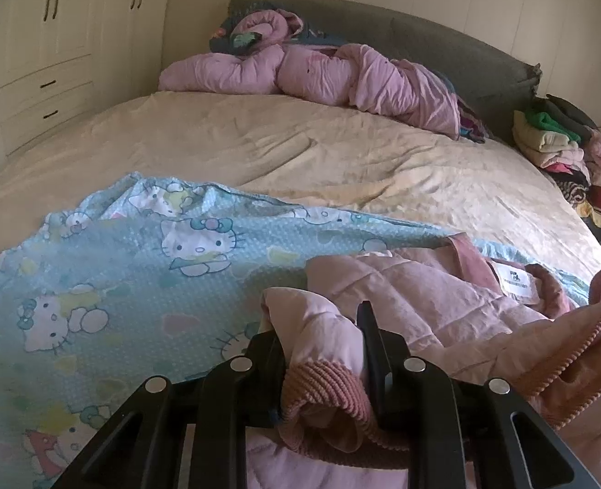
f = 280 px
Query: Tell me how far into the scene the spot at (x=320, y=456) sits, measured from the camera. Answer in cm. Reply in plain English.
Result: Seen from the camera, the spot at (x=320, y=456) lies at a depth of 7.8 centimeters.
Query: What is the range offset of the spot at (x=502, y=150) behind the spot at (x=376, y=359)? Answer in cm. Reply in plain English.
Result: The spot at (x=502, y=150) is more remote from the camera than the spot at (x=376, y=359) by 102.4 centimeters.
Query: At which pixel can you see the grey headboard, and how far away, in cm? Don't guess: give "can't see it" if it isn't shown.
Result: (x=441, y=43), 125.6 centimeters
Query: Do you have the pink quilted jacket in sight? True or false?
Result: True.
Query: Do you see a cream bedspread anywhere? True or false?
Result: True.
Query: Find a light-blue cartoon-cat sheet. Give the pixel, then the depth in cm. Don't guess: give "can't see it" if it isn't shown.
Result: (x=111, y=272), 27.1 centimeters
